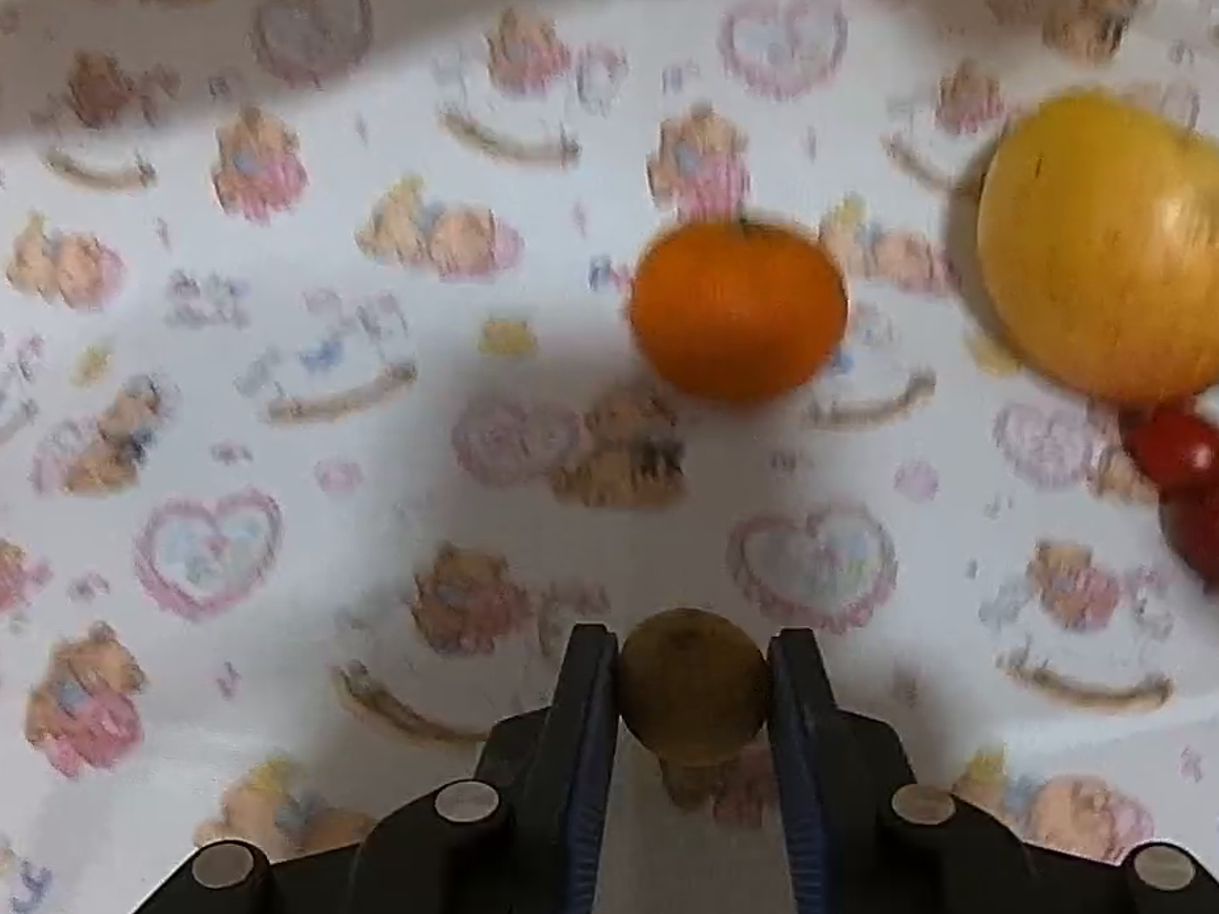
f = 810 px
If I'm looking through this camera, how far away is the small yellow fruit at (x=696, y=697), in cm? About 11.0 cm
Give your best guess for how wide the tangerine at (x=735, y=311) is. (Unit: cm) About 5.0 cm
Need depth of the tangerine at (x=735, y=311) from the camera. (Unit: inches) About 6.7 in
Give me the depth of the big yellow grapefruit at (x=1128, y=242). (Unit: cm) About 16.5 cm
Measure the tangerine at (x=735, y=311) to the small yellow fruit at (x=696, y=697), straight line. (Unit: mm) About 89 mm
